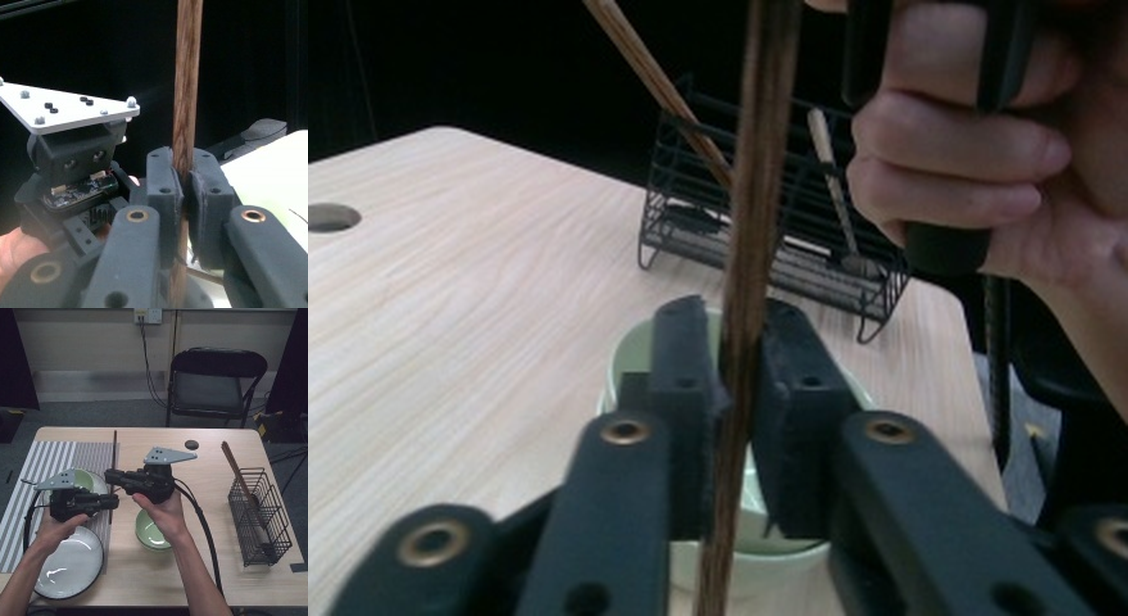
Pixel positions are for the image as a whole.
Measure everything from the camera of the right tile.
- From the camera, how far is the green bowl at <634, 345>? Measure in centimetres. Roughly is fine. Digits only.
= 24
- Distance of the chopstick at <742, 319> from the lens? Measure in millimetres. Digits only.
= 92
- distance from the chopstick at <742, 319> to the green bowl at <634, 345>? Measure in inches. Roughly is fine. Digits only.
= 6
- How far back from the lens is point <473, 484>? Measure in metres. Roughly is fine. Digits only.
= 0.25
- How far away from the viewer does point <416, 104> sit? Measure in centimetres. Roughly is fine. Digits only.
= 128
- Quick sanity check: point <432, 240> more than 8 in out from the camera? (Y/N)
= Y
